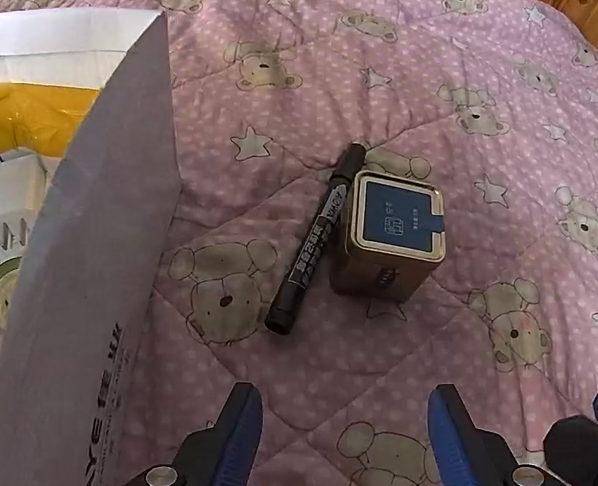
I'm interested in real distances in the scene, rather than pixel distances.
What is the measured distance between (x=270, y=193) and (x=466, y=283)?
0.425ft

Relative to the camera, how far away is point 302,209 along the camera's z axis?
0.253 metres

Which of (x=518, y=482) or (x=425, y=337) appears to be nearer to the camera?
(x=518, y=482)

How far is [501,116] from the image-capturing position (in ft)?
1.090

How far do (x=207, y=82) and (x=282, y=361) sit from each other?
0.207 metres

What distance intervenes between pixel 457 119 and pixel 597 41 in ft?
1.144

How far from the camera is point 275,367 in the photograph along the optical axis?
208mm

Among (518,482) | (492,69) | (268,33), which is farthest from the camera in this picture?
(492,69)

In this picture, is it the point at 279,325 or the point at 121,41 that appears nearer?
the point at 121,41

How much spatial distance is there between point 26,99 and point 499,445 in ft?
0.806

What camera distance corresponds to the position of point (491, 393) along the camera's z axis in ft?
0.697

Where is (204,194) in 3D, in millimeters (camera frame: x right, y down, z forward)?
(-56, -29, 251)

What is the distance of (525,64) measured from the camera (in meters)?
0.384

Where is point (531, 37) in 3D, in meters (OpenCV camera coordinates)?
(0.251, -0.238, 0.394)

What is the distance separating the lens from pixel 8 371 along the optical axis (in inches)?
3.20

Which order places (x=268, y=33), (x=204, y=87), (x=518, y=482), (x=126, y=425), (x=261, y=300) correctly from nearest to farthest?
(x=518, y=482) < (x=126, y=425) < (x=261, y=300) < (x=204, y=87) < (x=268, y=33)

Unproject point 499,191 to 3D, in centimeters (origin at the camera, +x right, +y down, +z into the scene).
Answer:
(14.4, -4.0, 28.8)

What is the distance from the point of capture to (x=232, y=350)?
208 mm

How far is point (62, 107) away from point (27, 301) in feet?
0.462

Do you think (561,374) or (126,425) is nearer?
(126,425)

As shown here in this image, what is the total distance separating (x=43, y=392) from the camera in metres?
0.098

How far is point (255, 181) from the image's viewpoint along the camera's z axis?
259 millimetres

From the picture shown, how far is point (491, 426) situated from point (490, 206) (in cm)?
15.0
